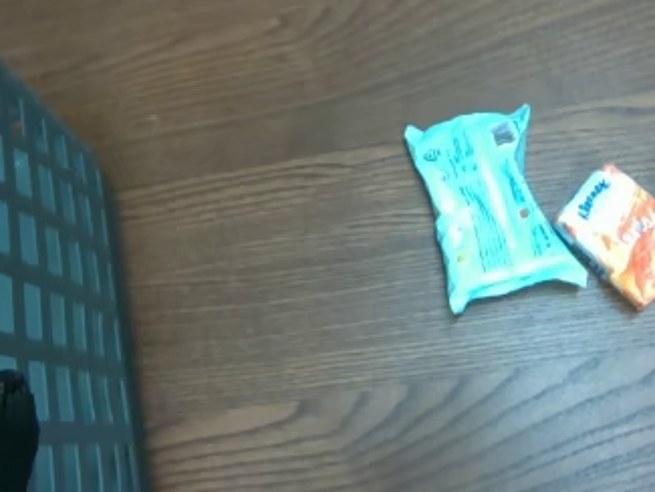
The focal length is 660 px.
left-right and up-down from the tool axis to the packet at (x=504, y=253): 0.080 metres right, then 0.141 metres down
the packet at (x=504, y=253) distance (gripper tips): 0.307 metres
